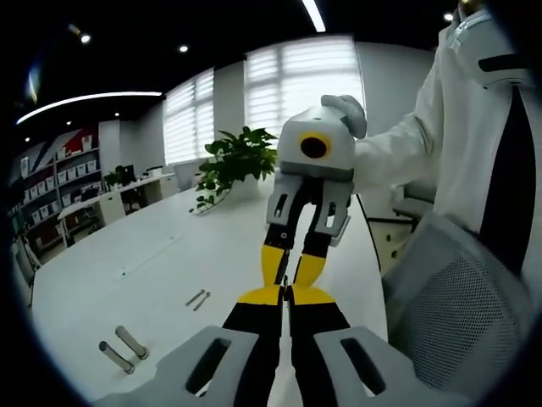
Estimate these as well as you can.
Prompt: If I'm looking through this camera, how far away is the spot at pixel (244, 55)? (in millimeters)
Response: 2157 mm.

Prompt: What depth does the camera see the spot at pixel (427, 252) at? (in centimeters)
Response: 21.8 cm.

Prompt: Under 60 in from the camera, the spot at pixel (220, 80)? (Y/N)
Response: N.

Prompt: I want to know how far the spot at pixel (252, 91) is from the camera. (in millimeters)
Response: 2347 mm.

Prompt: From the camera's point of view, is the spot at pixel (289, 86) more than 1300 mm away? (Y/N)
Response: Y.

